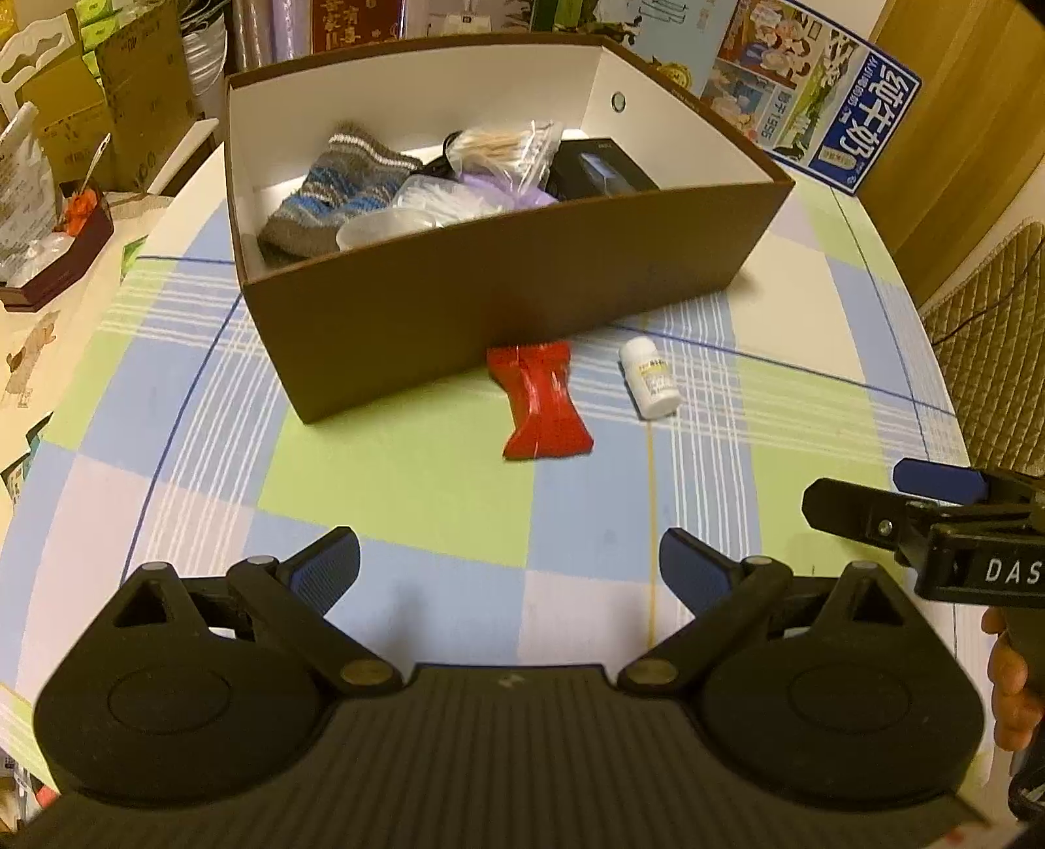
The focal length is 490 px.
<question>To get to the striped knitted sock, must the red wrapped packet move right or left in the picture?</question>
<answer>Left.</answer>
<question>The small white bottle is the destination. Which way should the striped knitted sock be pushed: left or right?</question>
<answer>Right.</answer>
<question>The black carton near column 600, row 172 stays where it is. Does the brown box near column 496, row 307 need to move up or down in the image to get there?</question>
<answer>Up.</answer>
<question>The brown box near column 496, row 307 is where the striped knitted sock has to end up. Which way does it move, left or right?</question>
<answer>Right.</answer>
<question>Someone wants to drag the striped knitted sock to the black carton near column 600, row 172. Do they drag it right or left in the picture?</question>
<answer>Right.</answer>
